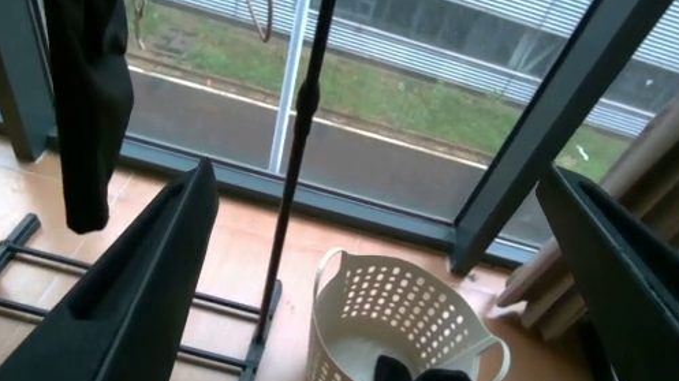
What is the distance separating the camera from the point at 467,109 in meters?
1.265

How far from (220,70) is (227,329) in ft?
2.274

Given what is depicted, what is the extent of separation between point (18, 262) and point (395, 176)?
1075 millimetres

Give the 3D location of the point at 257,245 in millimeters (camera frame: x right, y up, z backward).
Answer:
(-234, -157, -1269)

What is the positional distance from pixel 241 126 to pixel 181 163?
22.3cm

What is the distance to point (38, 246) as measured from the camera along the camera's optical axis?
44.31 inches

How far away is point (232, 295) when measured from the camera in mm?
1161

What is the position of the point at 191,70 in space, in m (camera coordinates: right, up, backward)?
(-0.408, 0.333, -1.234)

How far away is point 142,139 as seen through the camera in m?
1.401

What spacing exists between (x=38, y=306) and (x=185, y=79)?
0.686 metres

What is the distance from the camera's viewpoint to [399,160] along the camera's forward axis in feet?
4.663

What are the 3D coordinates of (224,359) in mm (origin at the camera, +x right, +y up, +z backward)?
(-273, -404, -1046)

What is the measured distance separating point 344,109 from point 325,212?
1.065ft

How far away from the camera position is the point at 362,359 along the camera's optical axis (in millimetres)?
1115

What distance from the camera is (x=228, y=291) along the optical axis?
3.829 feet

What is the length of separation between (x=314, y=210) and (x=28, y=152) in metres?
0.845

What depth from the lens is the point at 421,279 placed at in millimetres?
1066

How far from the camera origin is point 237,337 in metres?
1.097
